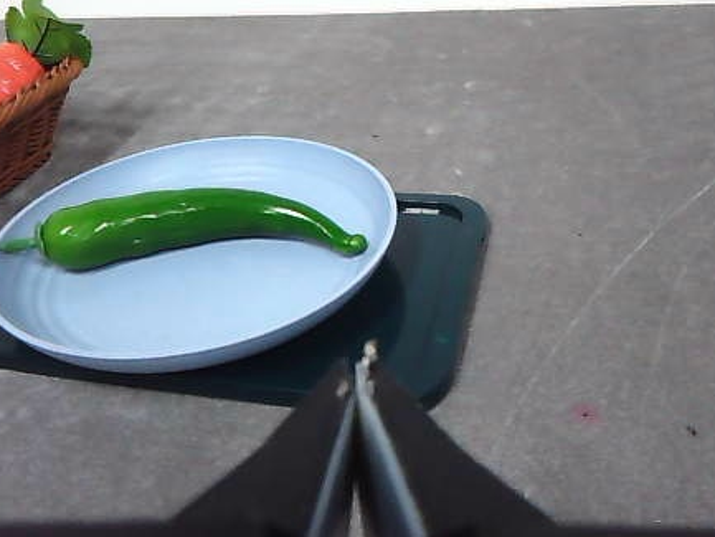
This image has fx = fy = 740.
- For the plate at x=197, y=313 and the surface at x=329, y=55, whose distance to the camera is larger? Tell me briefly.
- the surface at x=329, y=55
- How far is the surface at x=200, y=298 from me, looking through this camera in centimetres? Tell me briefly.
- It's 35.8 cm away.
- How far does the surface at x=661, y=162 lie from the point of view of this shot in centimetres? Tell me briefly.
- Roughly 43.2 cm from the viewpoint.
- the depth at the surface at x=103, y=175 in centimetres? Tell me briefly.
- About 41.8 cm.
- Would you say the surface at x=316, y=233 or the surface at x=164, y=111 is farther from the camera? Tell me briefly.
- I think the surface at x=164, y=111.
